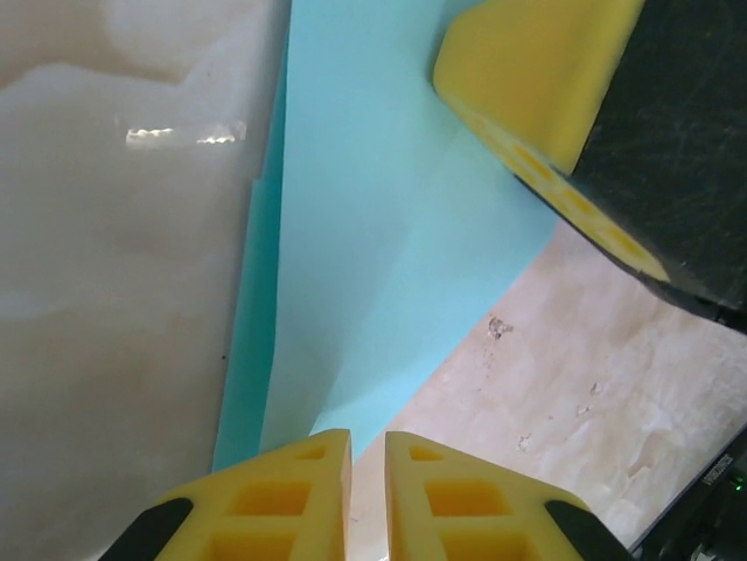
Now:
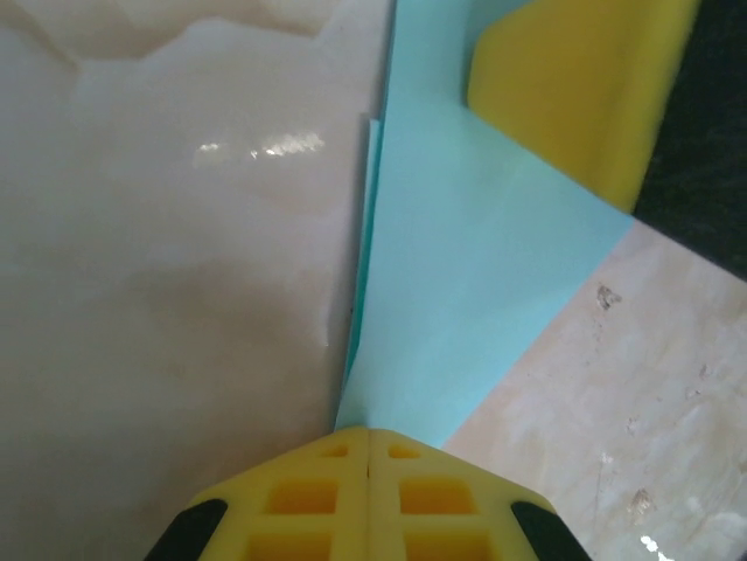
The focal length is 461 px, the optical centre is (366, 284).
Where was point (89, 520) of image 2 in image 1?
out of view
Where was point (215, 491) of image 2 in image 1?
on the gripper
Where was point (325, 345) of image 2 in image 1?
[195, 388]
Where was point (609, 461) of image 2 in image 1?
hidden
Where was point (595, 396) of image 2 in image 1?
[487, 419]
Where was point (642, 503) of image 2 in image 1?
hidden
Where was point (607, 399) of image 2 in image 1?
[499, 421]
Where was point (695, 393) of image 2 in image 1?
[585, 409]
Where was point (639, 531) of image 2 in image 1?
hidden
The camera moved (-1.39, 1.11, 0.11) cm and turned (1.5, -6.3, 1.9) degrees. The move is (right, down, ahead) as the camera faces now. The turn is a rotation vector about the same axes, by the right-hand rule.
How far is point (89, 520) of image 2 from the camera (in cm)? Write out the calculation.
Match in image 1: out of view, so can't triangulate
Estimated depth: about 7.2 cm
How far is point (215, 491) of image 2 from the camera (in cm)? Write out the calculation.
Match in image 1: it moves with the camera, so can't triangulate
Estimated depth: about 6.7 cm
